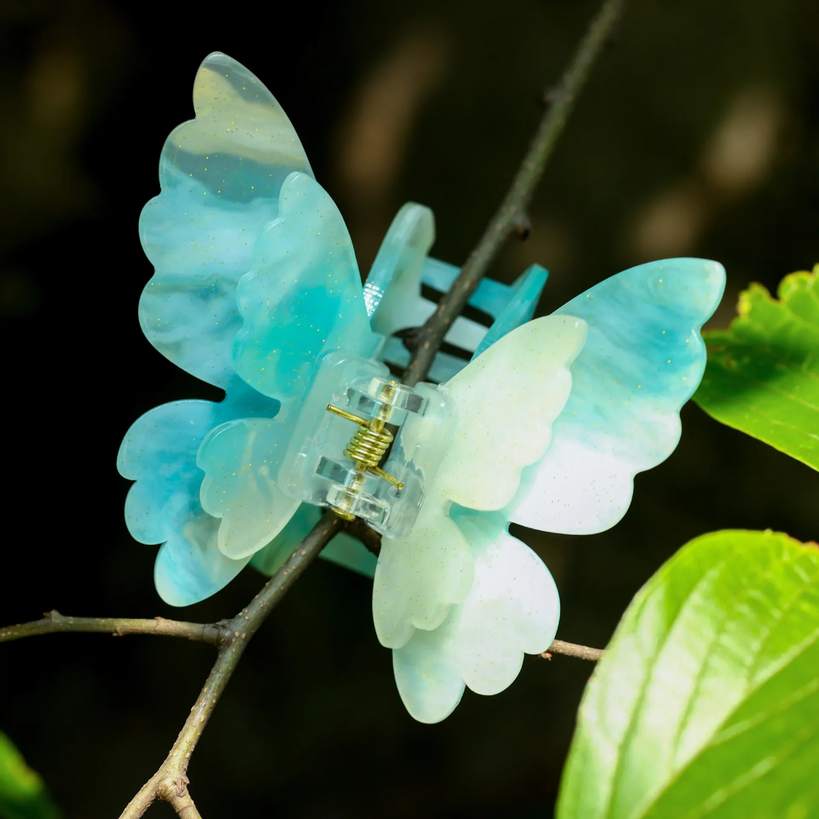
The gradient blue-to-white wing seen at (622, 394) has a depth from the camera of 15.6 centimeters.
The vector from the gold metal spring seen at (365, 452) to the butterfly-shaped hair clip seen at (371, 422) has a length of 0.4 centimeters.
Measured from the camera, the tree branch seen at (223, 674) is 16.2 centimeters away.
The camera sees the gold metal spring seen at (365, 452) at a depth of 15.6 centimeters.
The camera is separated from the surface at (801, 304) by 18.3 centimeters.
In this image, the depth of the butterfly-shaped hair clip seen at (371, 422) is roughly 15.6 centimeters.
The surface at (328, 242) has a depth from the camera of 15.4 centimeters.
